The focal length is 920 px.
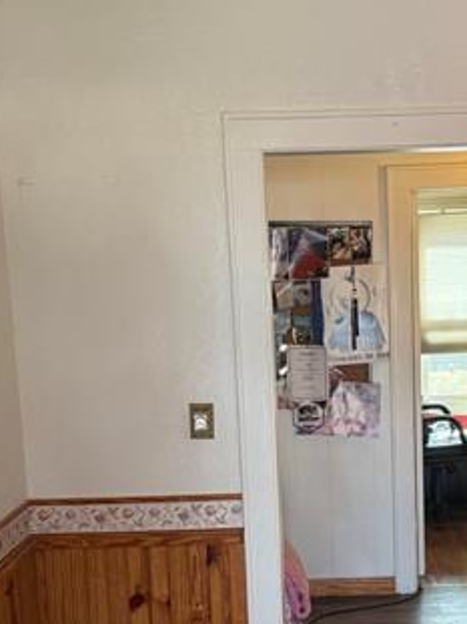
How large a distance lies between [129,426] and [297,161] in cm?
213

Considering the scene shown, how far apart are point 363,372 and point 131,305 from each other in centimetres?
197

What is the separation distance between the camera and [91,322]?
2907 mm

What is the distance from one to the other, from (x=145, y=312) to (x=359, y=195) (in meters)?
2.01

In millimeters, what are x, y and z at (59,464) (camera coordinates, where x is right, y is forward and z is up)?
(-538, 2920, -481)

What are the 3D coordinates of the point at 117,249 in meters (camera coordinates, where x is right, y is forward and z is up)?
(-0.34, 2.90, 0.17)

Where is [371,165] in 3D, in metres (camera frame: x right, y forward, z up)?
(0.68, 4.59, 0.69)

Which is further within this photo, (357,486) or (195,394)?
(357,486)

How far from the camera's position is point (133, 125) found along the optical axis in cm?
287

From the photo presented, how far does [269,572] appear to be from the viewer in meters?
2.85

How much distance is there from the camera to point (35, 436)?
9.60ft

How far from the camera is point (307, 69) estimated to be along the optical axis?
9.21 ft

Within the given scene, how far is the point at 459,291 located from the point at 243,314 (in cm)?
388

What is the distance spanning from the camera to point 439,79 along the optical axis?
9.10 feet

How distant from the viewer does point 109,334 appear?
2.91m

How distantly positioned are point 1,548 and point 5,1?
1516 millimetres

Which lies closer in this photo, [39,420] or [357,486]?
[39,420]

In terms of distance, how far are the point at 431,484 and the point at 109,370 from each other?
3.91 metres

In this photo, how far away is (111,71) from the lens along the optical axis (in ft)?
9.39

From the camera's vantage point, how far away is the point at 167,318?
9.48ft
